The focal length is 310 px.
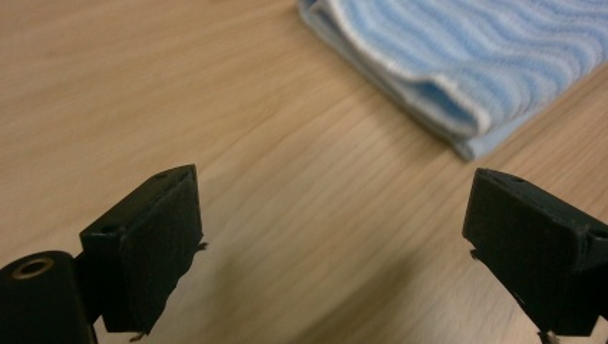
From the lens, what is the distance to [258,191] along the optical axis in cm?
13.2

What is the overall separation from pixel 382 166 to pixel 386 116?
0.028 meters

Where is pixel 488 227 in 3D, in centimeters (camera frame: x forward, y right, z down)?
(8.5, 5.0, 1.5)

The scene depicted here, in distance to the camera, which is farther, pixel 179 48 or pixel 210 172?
pixel 179 48

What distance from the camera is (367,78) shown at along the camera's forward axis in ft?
0.541

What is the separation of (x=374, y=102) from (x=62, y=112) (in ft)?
0.498

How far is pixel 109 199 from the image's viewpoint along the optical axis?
0.418 feet

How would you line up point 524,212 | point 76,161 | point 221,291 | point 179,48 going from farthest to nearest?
point 179,48
point 76,161
point 221,291
point 524,212

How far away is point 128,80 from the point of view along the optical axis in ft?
0.520

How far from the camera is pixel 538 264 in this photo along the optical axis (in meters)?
0.069

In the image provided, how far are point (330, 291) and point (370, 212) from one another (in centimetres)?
3.6

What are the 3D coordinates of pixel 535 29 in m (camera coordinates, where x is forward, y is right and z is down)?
(0.185, 0.139, -0.086)

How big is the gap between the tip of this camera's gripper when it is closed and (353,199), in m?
0.022

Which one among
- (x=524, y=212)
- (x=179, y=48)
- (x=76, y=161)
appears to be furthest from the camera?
(x=179, y=48)

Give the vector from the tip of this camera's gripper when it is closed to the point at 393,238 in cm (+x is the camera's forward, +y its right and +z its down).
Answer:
(1.1, 2.6, 1.9)

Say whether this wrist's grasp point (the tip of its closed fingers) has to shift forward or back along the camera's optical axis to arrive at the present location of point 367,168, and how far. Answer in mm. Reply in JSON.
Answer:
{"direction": "forward", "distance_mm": 26}

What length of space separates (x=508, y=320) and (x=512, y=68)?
0.124 meters

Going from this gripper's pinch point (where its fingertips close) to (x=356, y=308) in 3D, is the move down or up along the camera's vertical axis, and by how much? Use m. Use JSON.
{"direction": "down", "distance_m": 0.042}

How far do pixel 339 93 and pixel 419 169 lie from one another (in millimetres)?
54

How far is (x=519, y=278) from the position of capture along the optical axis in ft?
0.245

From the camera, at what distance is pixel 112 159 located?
0.137 m

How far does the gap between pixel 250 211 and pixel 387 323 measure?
0.218 ft

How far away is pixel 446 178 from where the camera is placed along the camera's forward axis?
13.6 cm

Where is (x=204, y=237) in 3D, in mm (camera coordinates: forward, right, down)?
(121, -39, 25)

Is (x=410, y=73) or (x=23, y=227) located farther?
(x=410, y=73)

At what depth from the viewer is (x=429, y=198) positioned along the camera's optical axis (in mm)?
131

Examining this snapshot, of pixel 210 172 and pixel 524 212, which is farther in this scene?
pixel 210 172
